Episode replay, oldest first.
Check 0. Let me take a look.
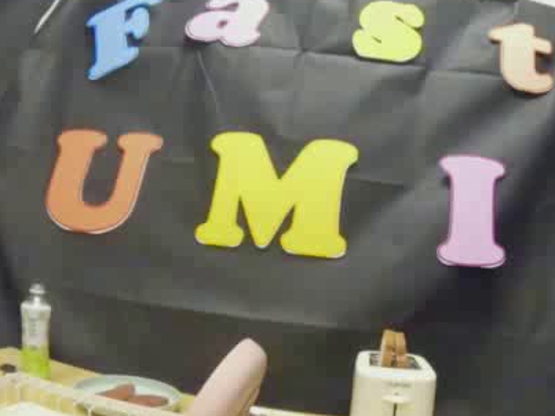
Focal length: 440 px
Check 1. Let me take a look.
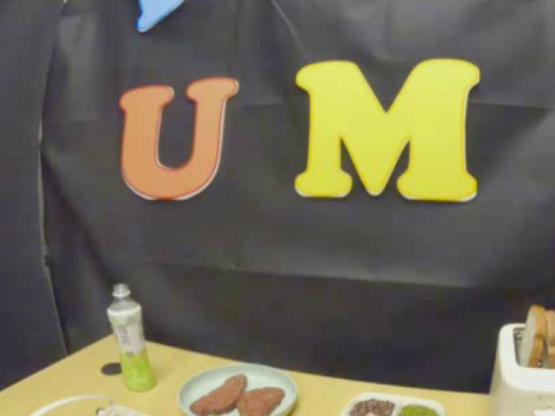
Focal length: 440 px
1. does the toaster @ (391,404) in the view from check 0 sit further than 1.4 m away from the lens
Nope.
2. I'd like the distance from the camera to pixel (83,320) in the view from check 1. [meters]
Estimated at 1.110 m.
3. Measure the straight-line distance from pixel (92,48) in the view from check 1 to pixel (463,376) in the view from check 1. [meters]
Estimated: 1.284 m.
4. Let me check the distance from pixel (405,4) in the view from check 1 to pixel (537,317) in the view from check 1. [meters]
I'd say 0.725 m.
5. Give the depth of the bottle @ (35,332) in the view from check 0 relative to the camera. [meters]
0.720 m or so.
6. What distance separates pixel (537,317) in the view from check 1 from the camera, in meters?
About 0.517 m from the camera.
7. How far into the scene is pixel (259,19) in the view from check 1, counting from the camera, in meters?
0.907 m.
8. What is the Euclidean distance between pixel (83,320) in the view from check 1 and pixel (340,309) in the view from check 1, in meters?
I'd say 0.730 m.
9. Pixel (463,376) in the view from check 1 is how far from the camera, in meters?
About 0.773 m from the camera.
